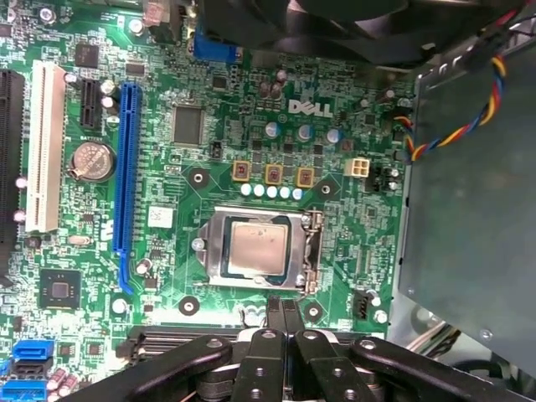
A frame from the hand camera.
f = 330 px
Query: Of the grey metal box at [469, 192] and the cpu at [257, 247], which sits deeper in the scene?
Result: The cpu.
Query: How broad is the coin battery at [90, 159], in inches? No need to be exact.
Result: Just about 1 in.
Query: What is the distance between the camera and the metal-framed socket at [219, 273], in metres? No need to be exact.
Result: Roughly 0.19 m.
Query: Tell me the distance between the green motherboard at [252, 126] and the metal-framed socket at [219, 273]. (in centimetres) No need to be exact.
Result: Close to 9 cm.
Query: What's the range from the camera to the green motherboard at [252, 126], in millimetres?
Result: Depth: 193 mm.
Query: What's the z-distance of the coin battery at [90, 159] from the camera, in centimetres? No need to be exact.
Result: Around 18 cm.
